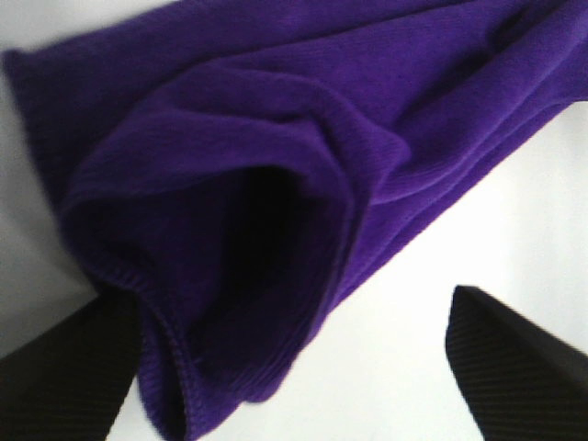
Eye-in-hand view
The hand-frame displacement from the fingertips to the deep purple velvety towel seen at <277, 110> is 4mm left, 50mm up and 31mm forward.
